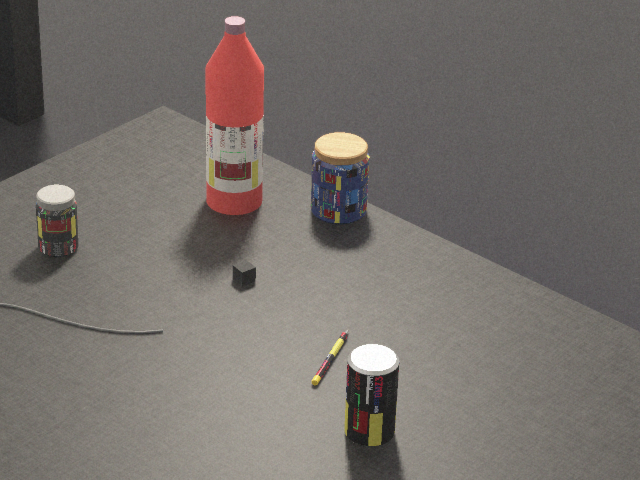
the jar at pixel <57, 221> observed depth - 268 centimetres
the block at pixel <244, 273> camera range - 266 centimetres
point <217, 197> camera range - 283 centimetres
spatial distance the pen at pixel <330, 358> to the jar at pixel <57, 221> - 47 centimetres
